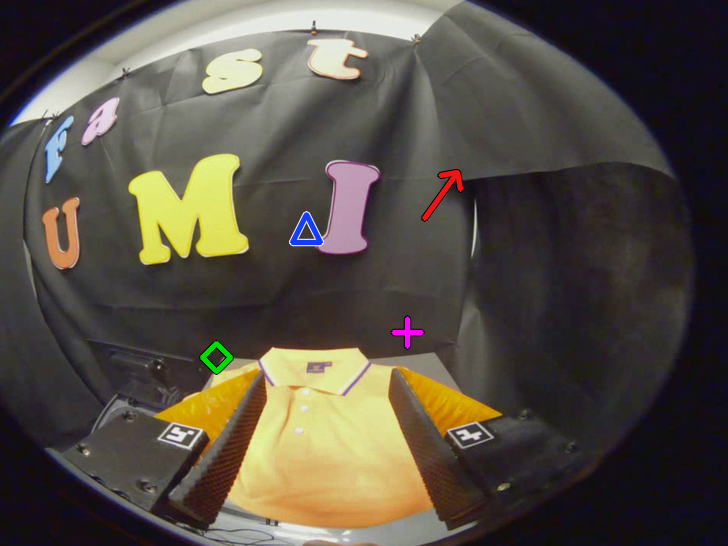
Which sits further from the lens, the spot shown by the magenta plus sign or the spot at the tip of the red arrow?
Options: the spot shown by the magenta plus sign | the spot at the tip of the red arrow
the spot shown by the magenta plus sign
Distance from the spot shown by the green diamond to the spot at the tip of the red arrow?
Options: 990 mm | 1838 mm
990 mm
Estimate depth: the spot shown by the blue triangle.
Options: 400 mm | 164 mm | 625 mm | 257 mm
625 mm
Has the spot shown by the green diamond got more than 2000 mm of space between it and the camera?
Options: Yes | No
No
